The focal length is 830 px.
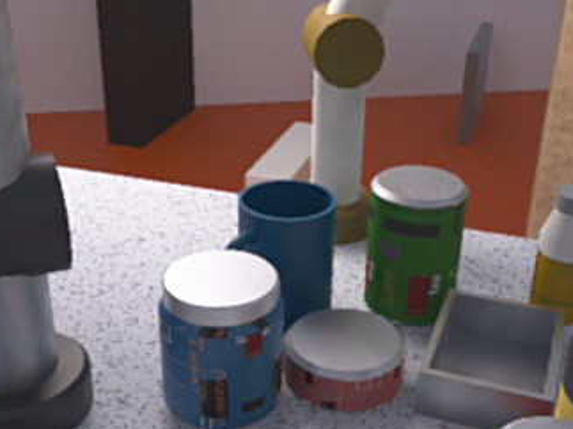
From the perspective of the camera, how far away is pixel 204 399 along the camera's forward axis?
51.9 cm

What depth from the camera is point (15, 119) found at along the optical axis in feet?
1.533

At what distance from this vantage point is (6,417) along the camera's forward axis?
0.497 meters

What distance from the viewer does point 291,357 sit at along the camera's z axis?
55.7 cm

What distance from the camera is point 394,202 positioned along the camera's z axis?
0.608 metres

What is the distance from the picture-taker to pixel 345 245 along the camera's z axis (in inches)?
30.41

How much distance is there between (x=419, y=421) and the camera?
54.8 cm

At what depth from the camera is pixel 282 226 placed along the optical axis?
0.595 metres

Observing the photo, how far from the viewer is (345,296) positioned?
689mm
